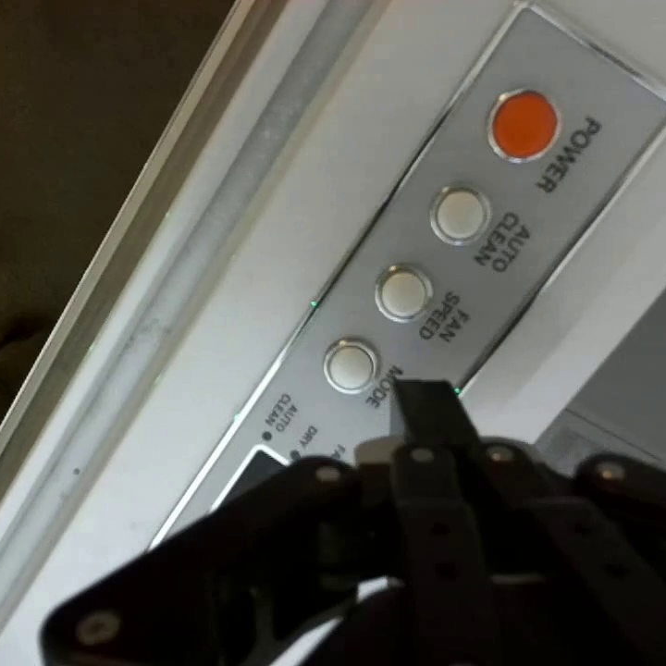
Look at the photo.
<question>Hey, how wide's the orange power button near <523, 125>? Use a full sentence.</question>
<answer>The physical width of the orange power button near <523, 125> comes out to 0.018 metres.</answer>
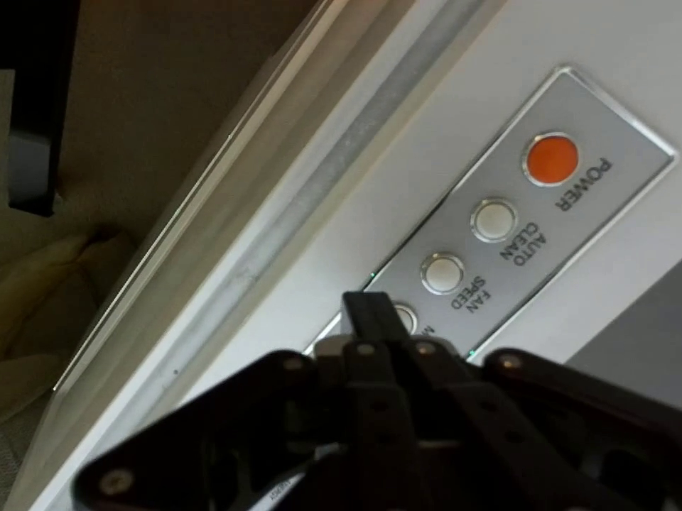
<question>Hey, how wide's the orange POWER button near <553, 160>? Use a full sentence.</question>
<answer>The physical width of the orange POWER button near <553, 160> comes out to 0.017 metres.</answer>
